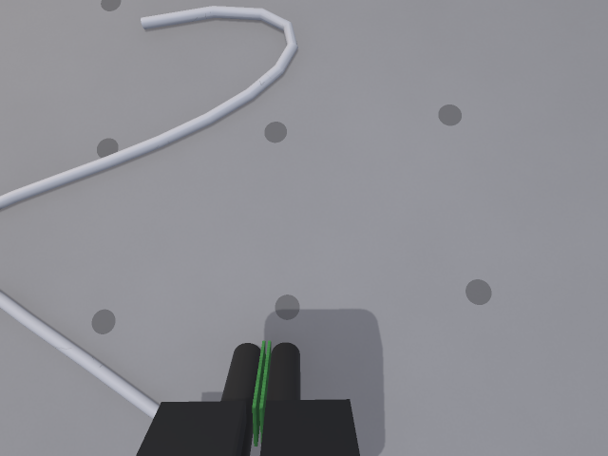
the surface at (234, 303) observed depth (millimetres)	133
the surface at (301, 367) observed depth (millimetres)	127
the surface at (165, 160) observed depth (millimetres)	144
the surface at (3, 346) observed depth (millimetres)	134
